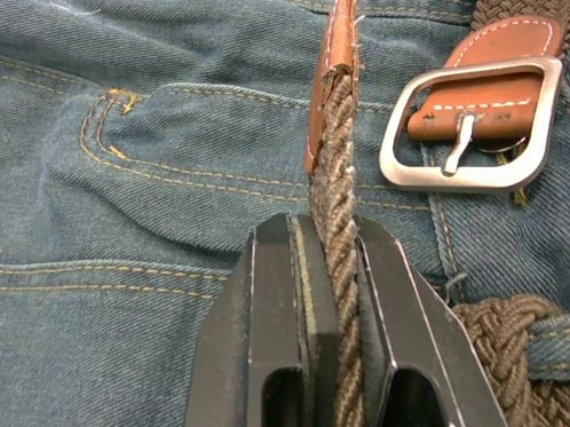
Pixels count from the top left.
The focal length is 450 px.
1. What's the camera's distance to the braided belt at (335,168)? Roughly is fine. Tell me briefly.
Roughly 8 centimetres.
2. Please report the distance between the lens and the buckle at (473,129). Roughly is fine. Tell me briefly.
Estimated at 10 centimetres.
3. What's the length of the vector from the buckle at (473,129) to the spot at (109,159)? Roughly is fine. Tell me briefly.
Close to 9 centimetres.
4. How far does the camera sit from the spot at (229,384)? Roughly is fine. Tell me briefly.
Maybe 6 centimetres.
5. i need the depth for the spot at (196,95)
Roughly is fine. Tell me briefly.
Somewhere near 13 centimetres.
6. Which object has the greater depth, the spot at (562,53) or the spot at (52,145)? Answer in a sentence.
The spot at (52,145) is the farther one.
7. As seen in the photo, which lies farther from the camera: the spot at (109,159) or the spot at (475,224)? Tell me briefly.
Farther: the spot at (109,159)
